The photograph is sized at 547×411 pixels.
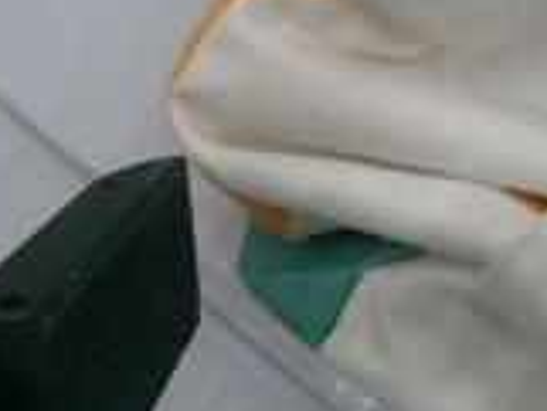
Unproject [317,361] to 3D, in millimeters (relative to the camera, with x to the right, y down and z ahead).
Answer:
(13, 42, 203)

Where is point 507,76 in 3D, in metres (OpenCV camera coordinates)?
(0.060, -0.033, 0.180)

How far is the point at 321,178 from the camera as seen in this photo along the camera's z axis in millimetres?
178

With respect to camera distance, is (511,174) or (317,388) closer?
(511,174)

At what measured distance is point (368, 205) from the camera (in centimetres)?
17.2

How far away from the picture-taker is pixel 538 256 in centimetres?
11.0

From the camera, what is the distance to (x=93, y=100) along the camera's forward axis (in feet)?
0.896

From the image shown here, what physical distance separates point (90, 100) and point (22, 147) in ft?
0.090

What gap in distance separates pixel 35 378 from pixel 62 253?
1.4 cm

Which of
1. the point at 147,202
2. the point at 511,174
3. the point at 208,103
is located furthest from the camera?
the point at 208,103

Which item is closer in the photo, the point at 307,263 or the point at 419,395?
the point at 419,395

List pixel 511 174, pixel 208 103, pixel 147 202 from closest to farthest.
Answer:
1. pixel 147 202
2. pixel 511 174
3. pixel 208 103

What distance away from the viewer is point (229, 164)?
0.188 metres

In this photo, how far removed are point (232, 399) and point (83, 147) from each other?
0.349 feet

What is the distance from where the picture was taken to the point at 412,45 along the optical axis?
0.611 ft

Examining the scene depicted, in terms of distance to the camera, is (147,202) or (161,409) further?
(161,409)

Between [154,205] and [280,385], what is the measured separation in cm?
12.4

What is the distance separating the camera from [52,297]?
0.236 ft

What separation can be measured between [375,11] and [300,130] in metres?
0.040

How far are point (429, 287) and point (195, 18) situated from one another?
158 millimetres

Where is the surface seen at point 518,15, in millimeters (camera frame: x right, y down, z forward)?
(60, -47, 171)

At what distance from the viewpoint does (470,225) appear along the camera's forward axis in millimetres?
163

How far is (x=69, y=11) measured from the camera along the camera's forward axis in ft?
0.991
